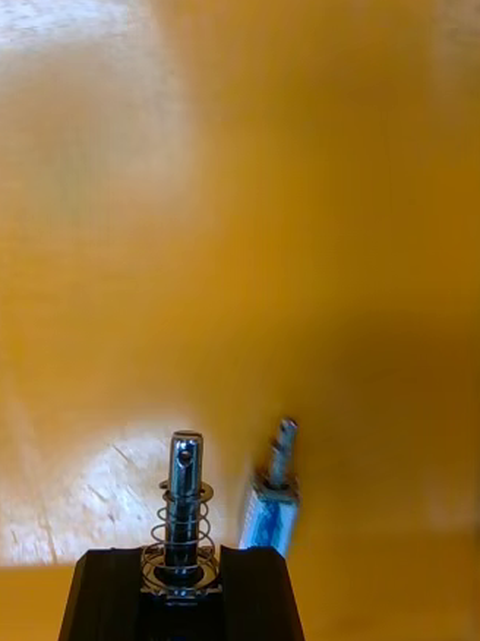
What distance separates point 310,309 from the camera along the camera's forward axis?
0.179 metres

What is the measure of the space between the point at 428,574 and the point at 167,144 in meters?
0.177

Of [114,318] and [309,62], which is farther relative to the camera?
[114,318]

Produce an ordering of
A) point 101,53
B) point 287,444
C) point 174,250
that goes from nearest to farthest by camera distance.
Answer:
1. point 101,53
2. point 174,250
3. point 287,444

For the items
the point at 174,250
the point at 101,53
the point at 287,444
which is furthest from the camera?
the point at 287,444

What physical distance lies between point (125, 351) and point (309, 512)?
8.7 cm

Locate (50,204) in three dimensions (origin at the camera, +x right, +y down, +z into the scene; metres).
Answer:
(-0.055, -0.034, 0.162)

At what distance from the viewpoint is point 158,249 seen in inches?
6.67

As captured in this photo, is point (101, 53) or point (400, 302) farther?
point (400, 302)

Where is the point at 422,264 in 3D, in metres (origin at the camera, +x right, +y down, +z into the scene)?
(0.054, -0.017, 0.176)

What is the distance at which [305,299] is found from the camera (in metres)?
0.178

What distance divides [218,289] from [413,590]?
137 millimetres

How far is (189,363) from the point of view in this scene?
0.602 ft

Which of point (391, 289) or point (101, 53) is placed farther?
point (391, 289)

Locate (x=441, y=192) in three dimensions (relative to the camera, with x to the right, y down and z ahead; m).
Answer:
(0.057, -0.037, 0.168)

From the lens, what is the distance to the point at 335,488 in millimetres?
203

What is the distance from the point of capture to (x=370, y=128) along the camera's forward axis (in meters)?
0.160

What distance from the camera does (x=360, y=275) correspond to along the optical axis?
0.176 meters

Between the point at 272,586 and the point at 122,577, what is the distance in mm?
24

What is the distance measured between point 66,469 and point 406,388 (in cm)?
11.6

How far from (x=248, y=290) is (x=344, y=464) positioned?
0.231ft

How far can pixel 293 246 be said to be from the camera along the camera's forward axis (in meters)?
0.171

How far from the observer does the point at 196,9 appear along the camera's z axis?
14.6cm
